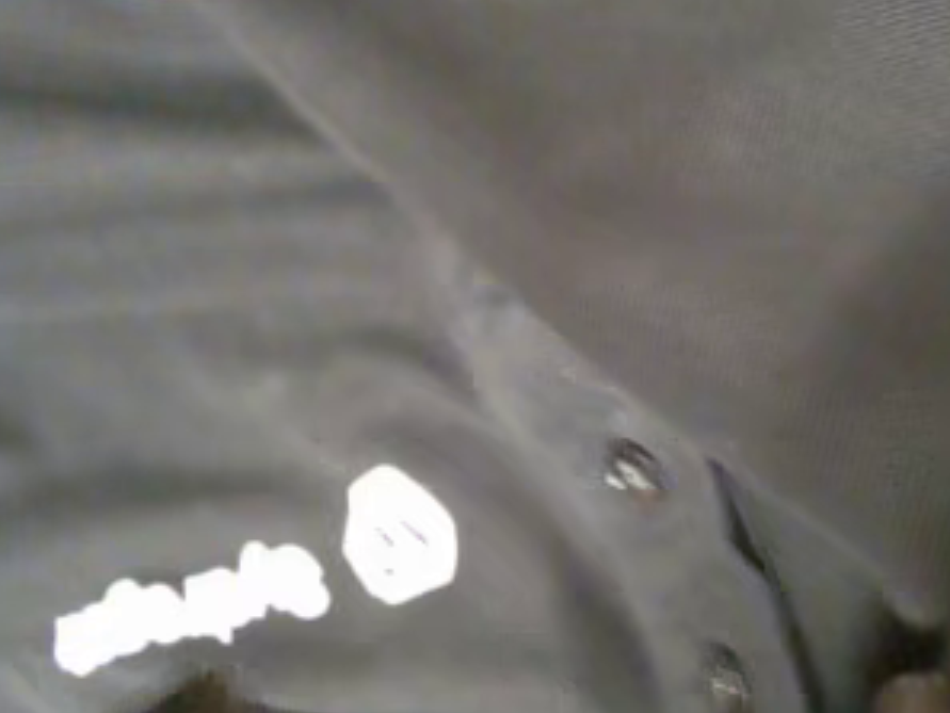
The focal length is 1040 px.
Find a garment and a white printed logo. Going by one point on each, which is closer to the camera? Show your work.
Garment: at (865, 183), depth ≈ 15.7 cm
White printed logo: at (401, 551), depth ≈ 18.9 cm
Compare the depths: 15.7 < 18.9
Answer: garment
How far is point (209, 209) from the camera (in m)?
0.192
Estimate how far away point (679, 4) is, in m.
0.165
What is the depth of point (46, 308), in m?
0.210
